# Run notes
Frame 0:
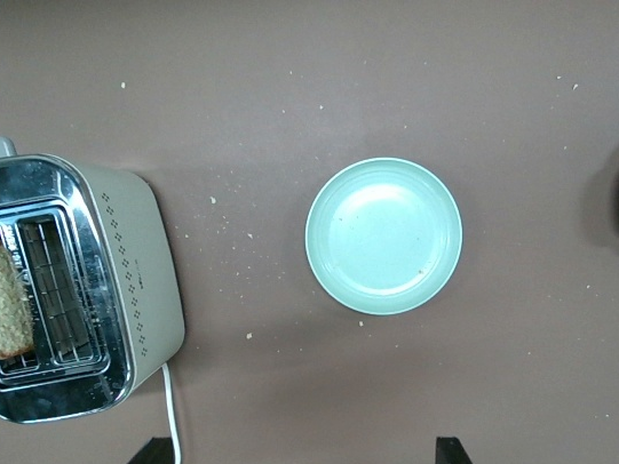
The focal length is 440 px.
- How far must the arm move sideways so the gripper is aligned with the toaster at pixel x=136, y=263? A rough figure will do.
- Left by 0.20 m.
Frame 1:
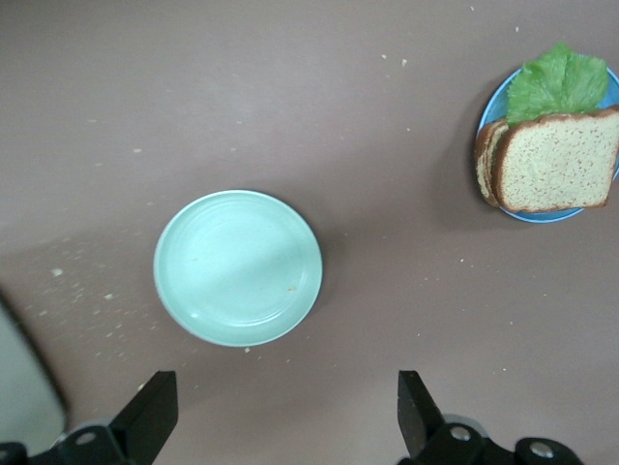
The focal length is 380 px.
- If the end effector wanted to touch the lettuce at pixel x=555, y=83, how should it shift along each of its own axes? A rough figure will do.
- Right by 0.28 m / up by 0.21 m / forward by 0.27 m.
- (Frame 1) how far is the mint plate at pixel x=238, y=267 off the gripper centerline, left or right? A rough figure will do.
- Left by 0.08 m.
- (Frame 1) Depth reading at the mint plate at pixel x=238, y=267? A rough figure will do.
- 0.47 m.
